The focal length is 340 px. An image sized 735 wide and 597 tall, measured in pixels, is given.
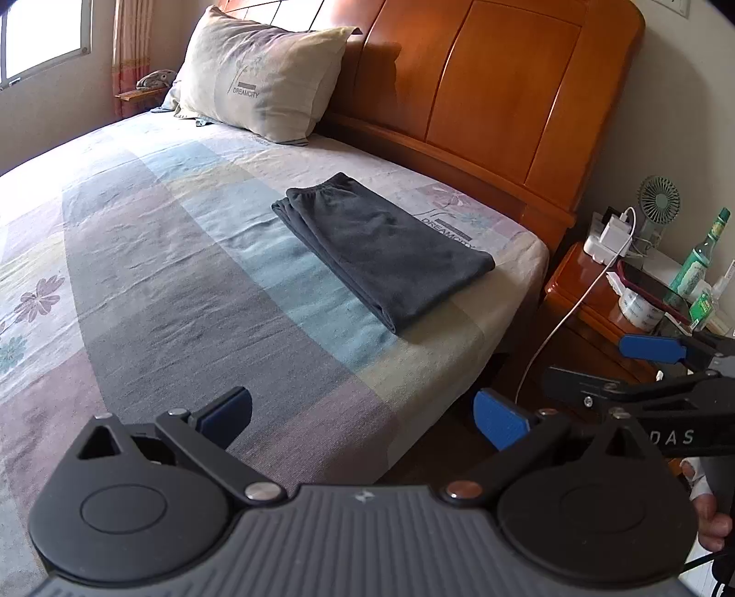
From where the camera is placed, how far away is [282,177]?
66.5 cm

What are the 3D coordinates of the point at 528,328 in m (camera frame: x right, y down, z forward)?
(0.283, 0.032, 0.538)

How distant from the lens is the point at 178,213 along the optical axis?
53.3 cm

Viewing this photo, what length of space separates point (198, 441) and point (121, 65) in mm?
2599

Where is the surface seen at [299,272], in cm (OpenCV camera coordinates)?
(-8.6, -5.1, 45.4)

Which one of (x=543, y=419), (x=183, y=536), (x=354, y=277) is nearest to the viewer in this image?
(x=183, y=536)

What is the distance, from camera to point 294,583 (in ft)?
0.12

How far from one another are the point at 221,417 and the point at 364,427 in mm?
226

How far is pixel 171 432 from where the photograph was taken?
3.03 inches

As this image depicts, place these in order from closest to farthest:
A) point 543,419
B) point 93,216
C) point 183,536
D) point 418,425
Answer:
point 183,536 → point 543,419 → point 418,425 → point 93,216

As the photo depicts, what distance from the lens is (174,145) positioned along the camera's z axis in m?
0.79

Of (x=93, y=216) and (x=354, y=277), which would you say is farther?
(x=93, y=216)

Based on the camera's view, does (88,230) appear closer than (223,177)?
Yes

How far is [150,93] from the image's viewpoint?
128.7 centimetres

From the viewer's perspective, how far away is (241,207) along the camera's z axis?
0.56 meters

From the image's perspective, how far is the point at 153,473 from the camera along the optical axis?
0.186ft

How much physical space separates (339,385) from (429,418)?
0.12 metres

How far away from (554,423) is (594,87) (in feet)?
2.23

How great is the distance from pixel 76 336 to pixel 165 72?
1.82 meters

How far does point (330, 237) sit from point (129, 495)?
447 mm

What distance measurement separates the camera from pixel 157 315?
1.210 ft

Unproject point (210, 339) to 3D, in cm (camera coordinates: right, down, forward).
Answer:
(-17.3, 3.4, 35.9)

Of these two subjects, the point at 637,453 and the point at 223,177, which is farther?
the point at 223,177
